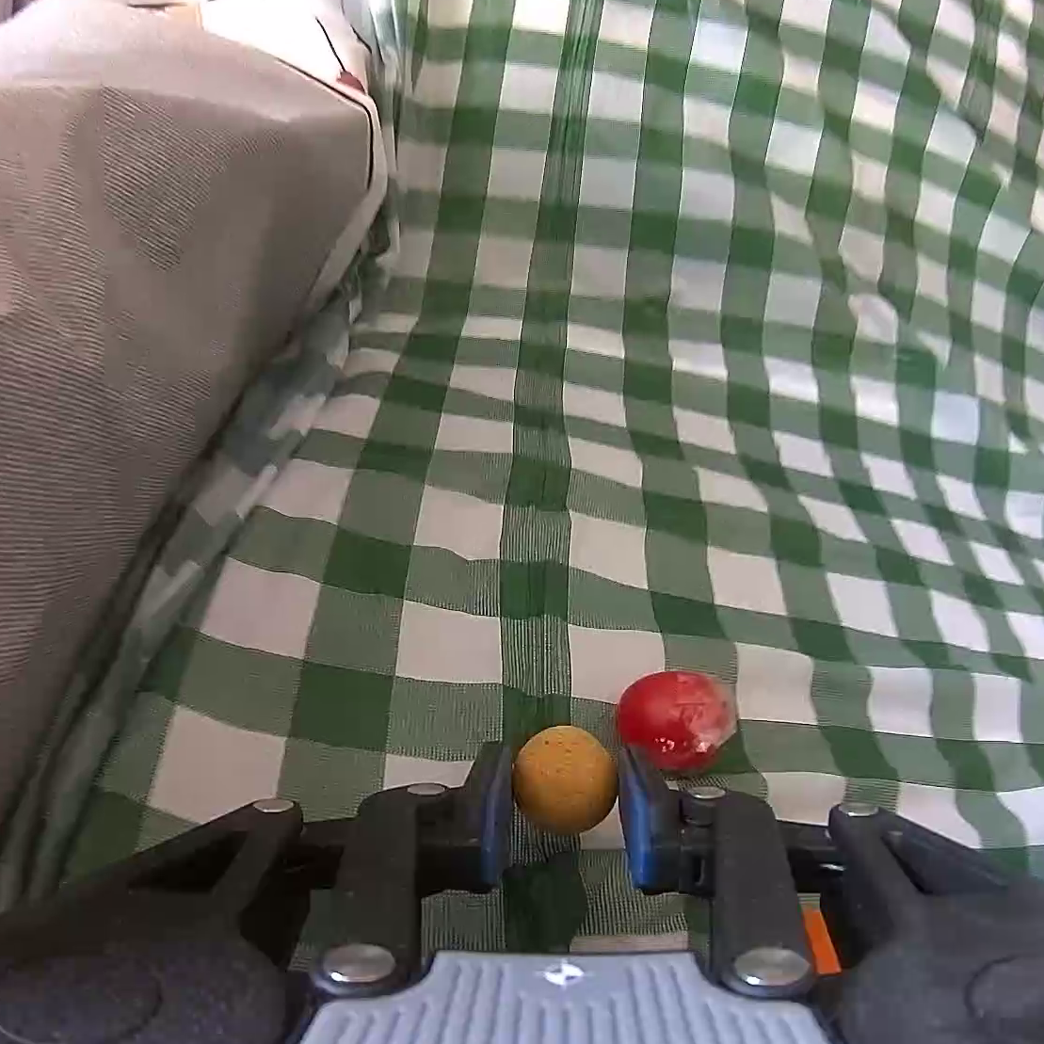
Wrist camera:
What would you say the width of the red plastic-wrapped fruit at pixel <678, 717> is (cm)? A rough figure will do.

About 4 centimetres.

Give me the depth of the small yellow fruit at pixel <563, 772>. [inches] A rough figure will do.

About 5 inches.

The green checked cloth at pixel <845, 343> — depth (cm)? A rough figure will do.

About 41 centimetres.

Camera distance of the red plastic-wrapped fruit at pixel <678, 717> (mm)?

About 203 millimetres.

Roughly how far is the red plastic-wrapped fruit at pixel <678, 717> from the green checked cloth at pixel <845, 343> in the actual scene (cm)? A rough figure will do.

About 32 centimetres.

